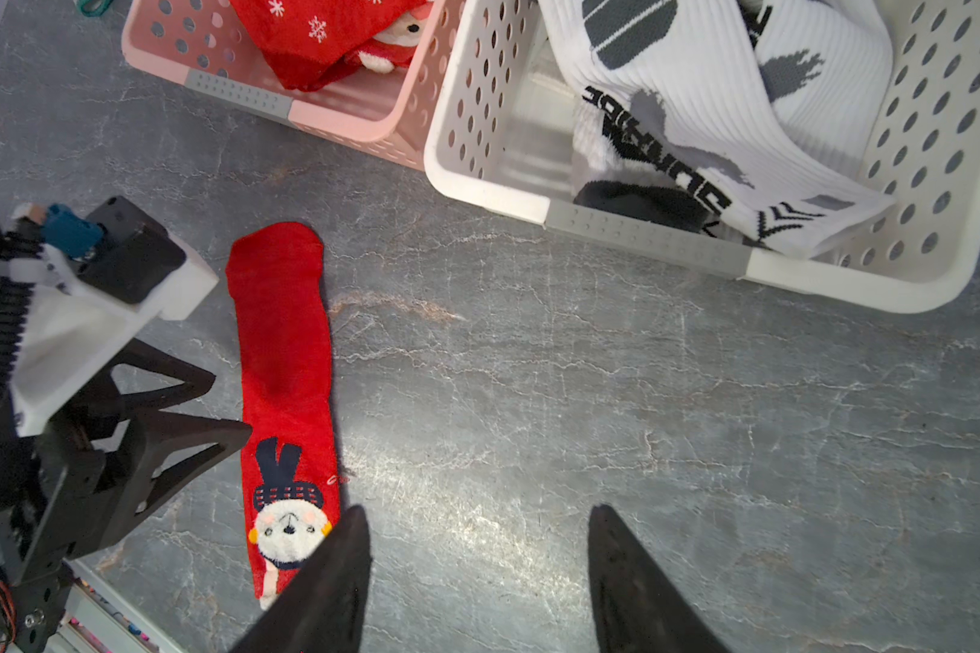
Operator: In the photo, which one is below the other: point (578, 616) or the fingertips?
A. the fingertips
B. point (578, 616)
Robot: B
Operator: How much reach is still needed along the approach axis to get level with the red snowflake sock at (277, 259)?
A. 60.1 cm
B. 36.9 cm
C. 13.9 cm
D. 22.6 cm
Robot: D
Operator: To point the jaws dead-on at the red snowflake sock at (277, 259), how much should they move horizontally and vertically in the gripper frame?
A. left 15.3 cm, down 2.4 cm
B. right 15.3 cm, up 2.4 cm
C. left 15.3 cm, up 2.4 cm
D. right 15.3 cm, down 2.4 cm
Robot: A
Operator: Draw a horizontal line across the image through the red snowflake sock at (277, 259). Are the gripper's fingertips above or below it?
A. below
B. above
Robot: A
